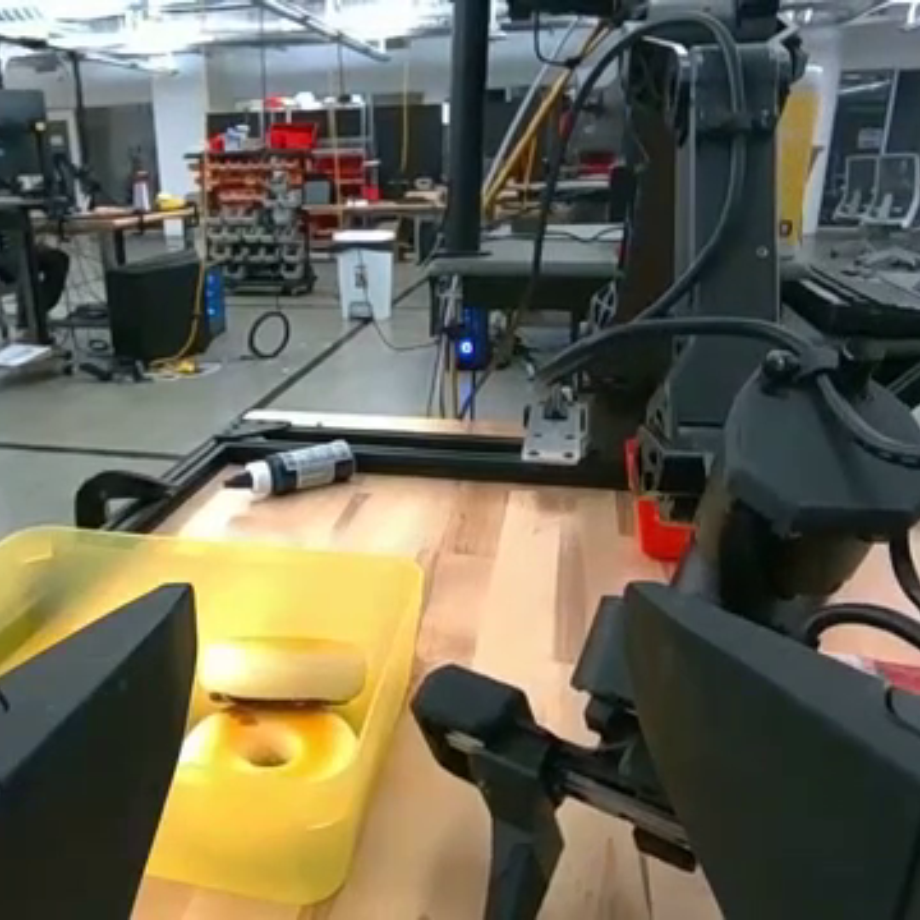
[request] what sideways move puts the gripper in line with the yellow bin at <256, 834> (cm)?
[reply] left by 4.2 centimeters
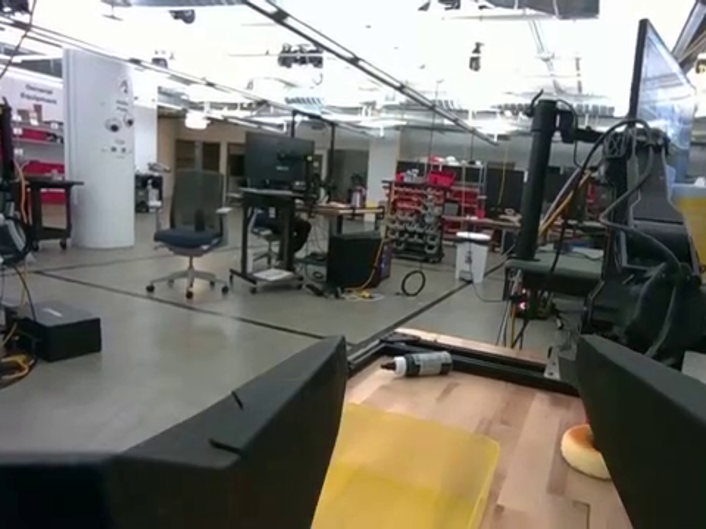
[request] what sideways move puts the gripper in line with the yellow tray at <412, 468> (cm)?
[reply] left by 2.1 centimeters
